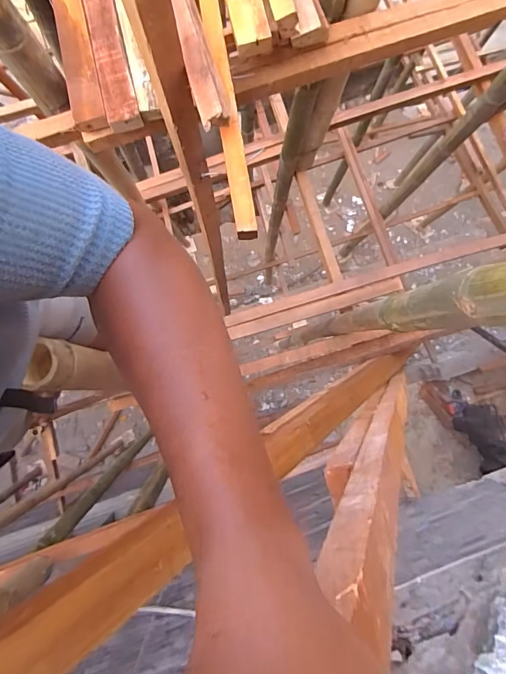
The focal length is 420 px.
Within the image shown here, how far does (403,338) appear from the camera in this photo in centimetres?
145.5

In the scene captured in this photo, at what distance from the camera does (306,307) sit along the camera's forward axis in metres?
1.47

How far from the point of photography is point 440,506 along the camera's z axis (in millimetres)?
1499

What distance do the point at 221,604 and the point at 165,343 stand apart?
0.403 feet

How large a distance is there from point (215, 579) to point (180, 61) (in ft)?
2.04

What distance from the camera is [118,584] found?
472 millimetres

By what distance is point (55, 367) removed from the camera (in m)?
0.65

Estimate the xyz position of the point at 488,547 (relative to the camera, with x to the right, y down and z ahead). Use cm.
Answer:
(59.7, 49.5, 125.3)

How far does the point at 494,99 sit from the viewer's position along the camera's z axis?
1394mm

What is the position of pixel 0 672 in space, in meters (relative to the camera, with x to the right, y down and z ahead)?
(-0.188, 0.235, 0.384)

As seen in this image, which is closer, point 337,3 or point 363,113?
point 337,3

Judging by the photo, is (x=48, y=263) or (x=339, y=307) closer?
(x=48, y=263)

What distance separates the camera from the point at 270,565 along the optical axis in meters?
0.20

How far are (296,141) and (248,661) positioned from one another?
4.451ft

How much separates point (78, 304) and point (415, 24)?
0.87 meters

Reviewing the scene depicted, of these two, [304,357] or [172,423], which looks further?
[304,357]

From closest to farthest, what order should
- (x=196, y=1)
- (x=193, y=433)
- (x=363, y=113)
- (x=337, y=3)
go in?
(x=193, y=433)
(x=196, y=1)
(x=337, y=3)
(x=363, y=113)

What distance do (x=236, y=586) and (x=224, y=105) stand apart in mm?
573

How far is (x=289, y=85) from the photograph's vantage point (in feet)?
2.46

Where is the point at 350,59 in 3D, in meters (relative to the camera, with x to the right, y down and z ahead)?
(0.198, -0.555, 0.723)

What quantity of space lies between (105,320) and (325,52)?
765 millimetres

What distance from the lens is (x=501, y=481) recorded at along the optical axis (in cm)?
152.0

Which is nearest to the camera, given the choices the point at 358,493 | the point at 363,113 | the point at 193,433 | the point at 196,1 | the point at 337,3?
the point at 193,433
